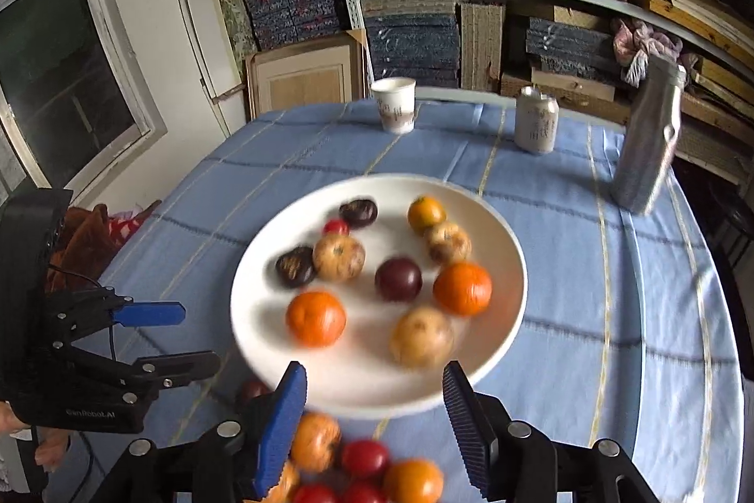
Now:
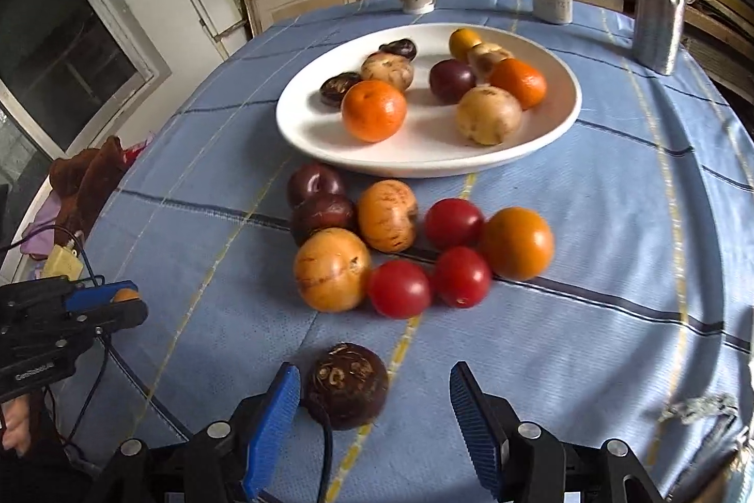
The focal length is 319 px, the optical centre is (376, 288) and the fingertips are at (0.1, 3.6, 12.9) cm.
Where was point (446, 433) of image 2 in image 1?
out of view
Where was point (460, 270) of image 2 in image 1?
[363, 500]
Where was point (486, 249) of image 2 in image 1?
[386, 486]
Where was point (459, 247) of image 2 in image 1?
[364, 484]
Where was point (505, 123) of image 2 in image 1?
[432, 359]
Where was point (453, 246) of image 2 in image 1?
[360, 481]
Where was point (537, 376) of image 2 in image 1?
out of view
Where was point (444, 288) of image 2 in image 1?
out of view
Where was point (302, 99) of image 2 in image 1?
[259, 269]
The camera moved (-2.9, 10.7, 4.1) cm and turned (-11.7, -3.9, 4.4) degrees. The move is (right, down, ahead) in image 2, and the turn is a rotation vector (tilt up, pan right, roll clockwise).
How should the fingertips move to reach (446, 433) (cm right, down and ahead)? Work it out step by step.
Same point in image 1: out of view, so can't triangulate
Depth ≈ 13.9 cm
Right of the camera ≈ 3.4 cm
Down from the camera ≈ 7.0 cm
Offset = (right, down, depth) - fingertips = (3.4, 7.0, 13.9) - (0.1, 3.6, 12.9) = (3.3, 3.4, 1.0) cm
If I closed now, would that point be between the fingertips? no
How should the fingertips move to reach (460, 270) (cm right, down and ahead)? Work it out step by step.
Same point in image 1: (363, 500)
Lens distortion: too large to triangulate
Depth ≈ 14.6 cm
Right of the camera ≈ 4.0 cm
Down from the camera ≈ -0.8 cm
Offset = (right, down, depth) - fingertips = (4.0, -0.8, 14.6) - (0.1, 3.6, 12.9) = (3.9, -4.4, 1.7) cm
If I closed now, would that point be between the fingertips? no
